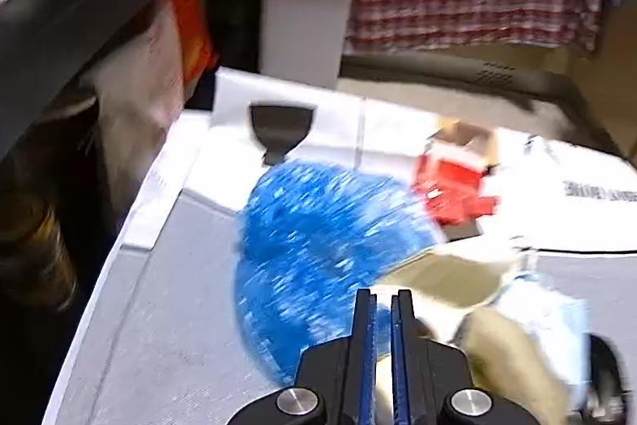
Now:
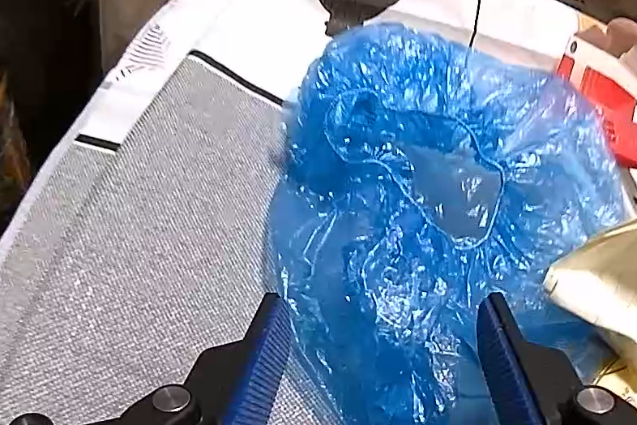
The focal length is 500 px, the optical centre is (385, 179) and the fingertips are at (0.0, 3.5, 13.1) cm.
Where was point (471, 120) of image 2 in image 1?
[341, 212]
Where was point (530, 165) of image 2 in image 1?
[373, 233]
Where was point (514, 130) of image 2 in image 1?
[365, 214]
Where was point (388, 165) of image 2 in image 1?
[295, 244]
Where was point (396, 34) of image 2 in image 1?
[298, 167]
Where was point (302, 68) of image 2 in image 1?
[248, 192]
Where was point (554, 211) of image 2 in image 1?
[389, 258]
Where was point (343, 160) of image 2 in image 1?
[271, 245]
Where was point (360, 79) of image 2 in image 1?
[276, 198]
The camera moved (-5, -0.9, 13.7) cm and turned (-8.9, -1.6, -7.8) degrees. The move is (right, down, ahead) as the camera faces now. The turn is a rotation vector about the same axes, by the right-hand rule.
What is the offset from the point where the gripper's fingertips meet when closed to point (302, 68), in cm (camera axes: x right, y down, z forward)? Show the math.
Same point in image 1: (248, 192)
Lens distortion: too large to triangulate
Depth by eye ≈ 22.0 cm
Right of the camera = (x − centre x) × depth / focal length = (302 − 385) × 22.0 / 500 = -3.7 cm
Down from the camera = (y − centre y) × depth / focal length = (68 − 179) × 22.0 / 500 = -4.9 cm
From the fingertips = (right, down, depth) − fingertips = (-3.7, -4.9, 22.0) − (0.0, 3.5, 13.1) = (-3.7, -8.4, 8.9) cm
If I closed now, would that point be between the fingertips? no
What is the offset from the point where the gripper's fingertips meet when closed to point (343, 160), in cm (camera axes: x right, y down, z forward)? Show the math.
Same point in image 1: (271, 245)
Lens distortion: too large to triangulate
Depth by eye ≈ 15.6 cm
Right of the camera = (x − centre x) × depth / focal length = (343 − 385) × 15.6 / 500 = -1.3 cm
Down from the camera = (y − centre y) × depth / focal length = (160 − 179) × 15.6 / 500 = -0.6 cm
From the fingertips = (right, down, depth) − fingertips = (-1.3, -0.6, 15.6) − (0.0, 3.5, 13.1) = (-1.3, -4.1, 2.5) cm
If I closed now, would that point be between the fingertips? no
